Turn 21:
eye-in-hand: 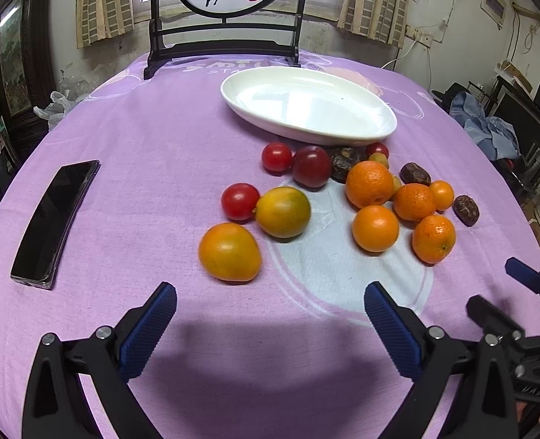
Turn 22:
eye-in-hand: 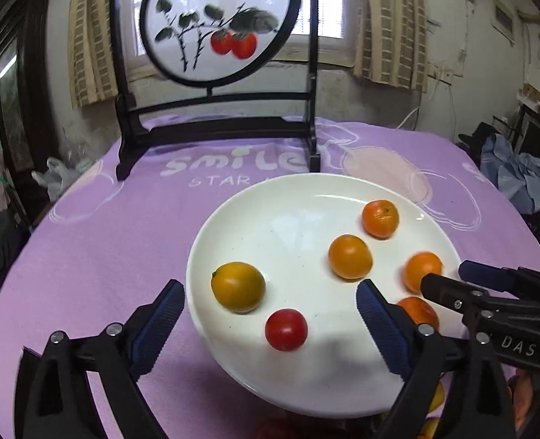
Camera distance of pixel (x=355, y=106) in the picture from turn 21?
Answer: Its depth is about 33.5 centimetres.
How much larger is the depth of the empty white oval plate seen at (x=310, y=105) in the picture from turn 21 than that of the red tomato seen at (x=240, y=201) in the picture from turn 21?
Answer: Roughly 14.8 centimetres.
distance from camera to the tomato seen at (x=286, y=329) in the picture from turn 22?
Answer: The camera is 13.6 centimetres from the tomato seen at (x=286, y=329) in the picture from turn 22.
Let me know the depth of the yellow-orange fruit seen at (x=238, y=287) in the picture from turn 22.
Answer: Estimated at 15.4 centimetres.
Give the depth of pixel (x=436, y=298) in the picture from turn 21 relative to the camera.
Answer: Somewhere near 15.1 centimetres.
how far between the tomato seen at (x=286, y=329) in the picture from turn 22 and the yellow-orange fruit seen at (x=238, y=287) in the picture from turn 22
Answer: About 4.5 centimetres.
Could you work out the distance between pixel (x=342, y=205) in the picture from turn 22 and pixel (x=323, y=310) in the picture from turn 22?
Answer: Just about 13.4 centimetres.
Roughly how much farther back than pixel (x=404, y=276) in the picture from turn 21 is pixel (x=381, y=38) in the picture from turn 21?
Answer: Close to 53.6 centimetres.
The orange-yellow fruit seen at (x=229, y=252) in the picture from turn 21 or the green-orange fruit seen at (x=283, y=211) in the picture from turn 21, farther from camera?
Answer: My answer is the green-orange fruit.
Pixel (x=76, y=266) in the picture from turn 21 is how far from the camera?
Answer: Depth: 13.8 centimetres.
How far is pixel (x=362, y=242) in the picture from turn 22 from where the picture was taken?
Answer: It's about 18.3 centimetres away.
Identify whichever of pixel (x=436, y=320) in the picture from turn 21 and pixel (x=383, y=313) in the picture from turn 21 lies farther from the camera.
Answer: pixel (x=436, y=320) in the picture from turn 21
